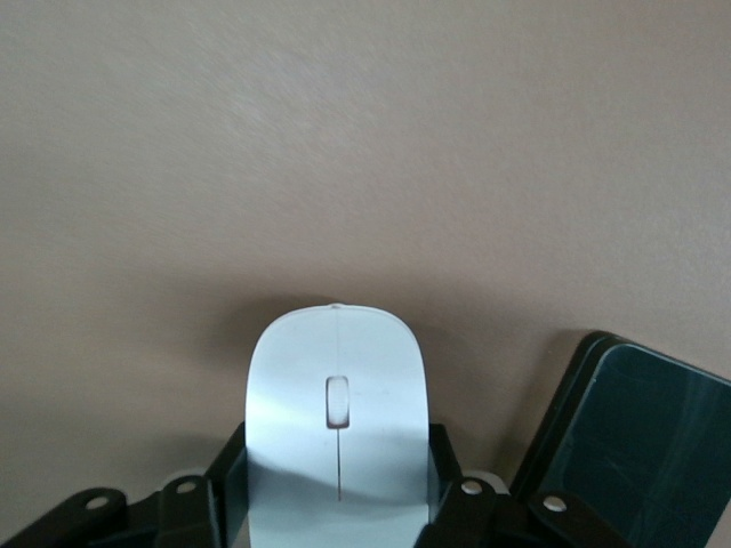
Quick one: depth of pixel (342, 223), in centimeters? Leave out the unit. 15.6
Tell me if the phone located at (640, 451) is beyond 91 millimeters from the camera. yep
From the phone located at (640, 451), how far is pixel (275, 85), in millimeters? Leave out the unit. 182
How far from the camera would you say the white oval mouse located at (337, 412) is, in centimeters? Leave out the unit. 13.9
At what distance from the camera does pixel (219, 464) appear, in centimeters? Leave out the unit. 12.9
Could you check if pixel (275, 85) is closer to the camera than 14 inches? yep
